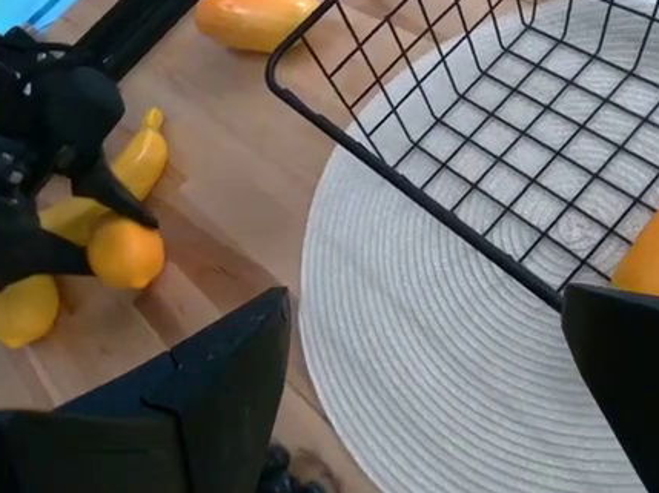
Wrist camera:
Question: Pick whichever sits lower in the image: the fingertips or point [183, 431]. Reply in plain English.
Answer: In the image, point [183, 431] appears lower than the fingertips.

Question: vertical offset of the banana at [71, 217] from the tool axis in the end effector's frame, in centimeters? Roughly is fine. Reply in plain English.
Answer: The gripper's vertical error to the banana at [71, 217], expressed in its own frame, is 8 centimeters down.

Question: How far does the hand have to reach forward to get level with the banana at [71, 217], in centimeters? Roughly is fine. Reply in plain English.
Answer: The approach depth from the fingertips to the banana at [71, 217] is about 27 centimeters.

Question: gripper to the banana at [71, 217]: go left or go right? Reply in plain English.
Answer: To reach the banana at [71, 217], the hand has to go left.

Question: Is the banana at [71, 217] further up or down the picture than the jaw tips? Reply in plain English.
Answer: In the picture, the banana at [71, 217] appears further up.

